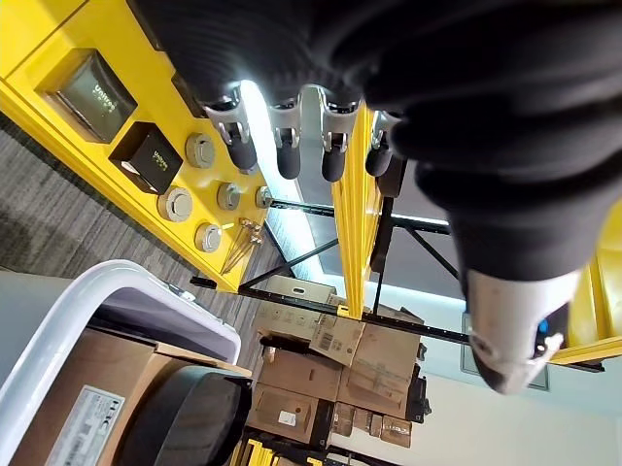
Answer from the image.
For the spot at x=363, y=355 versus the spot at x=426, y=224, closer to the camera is the spot at x=426, y=224.
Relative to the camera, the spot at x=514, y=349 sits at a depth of 8.0 cm.
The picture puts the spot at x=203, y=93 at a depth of 9.5 cm.
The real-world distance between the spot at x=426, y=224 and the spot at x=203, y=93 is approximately 116.7 cm.
